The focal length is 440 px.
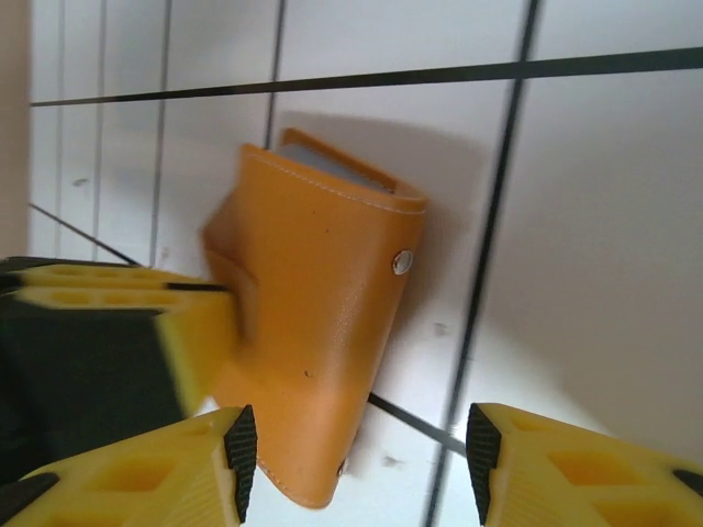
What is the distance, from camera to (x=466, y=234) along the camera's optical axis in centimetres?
11.7

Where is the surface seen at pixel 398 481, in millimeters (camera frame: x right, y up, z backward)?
(15, -67, -136)

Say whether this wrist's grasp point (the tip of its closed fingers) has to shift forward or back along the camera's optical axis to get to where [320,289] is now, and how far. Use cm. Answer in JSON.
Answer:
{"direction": "forward", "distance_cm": 2.7}

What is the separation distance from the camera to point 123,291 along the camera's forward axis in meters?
0.13

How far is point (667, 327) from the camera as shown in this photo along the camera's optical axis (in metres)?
0.09

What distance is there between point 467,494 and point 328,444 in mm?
42

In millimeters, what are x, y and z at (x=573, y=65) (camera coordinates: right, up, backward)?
(50, 46, -97)

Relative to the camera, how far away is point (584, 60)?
0.313ft

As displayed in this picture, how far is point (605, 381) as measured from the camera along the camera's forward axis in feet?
0.31

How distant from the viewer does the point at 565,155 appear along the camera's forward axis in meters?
0.10

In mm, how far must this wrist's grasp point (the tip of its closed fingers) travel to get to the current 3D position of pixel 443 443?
42

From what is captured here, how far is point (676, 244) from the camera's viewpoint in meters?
0.09

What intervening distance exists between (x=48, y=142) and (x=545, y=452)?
18.63 inches

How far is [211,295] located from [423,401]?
76 mm

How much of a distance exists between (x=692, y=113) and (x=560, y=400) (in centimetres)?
6.6

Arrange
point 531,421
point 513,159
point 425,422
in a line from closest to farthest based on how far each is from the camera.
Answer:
point 531,421, point 513,159, point 425,422

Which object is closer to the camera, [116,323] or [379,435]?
[116,323]

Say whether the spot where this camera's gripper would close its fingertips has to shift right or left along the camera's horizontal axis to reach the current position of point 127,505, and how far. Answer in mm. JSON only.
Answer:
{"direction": "left", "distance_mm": 32}

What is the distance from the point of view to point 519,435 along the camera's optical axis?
0.242 ft

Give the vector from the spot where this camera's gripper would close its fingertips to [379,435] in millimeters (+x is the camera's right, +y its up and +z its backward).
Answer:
(7, -20, -47)

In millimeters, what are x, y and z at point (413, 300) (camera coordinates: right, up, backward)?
(19, -10, -129)

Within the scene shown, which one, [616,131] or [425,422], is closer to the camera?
[616,131]

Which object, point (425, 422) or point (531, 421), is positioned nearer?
point (531, 421)

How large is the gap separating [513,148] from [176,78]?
0.19 m

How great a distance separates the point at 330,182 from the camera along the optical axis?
113mm

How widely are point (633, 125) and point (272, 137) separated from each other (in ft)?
0.41

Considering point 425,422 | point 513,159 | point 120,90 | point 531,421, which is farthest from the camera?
point 120,90
